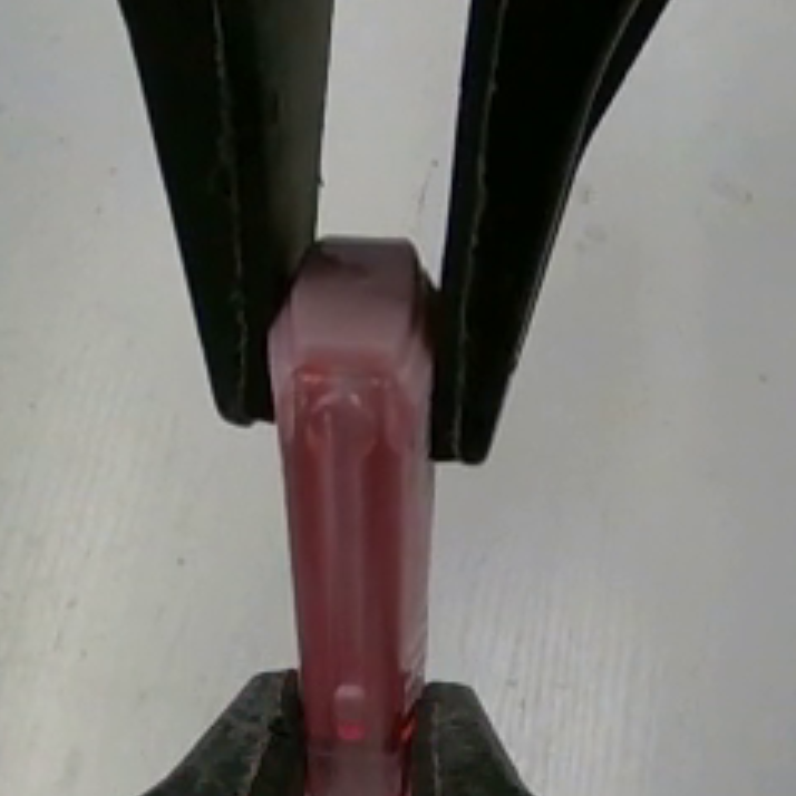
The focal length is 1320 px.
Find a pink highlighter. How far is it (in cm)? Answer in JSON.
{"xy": [352, 332], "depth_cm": 10.9}
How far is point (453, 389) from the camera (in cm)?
11.4
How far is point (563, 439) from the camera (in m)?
0.386
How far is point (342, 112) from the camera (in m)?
0.411
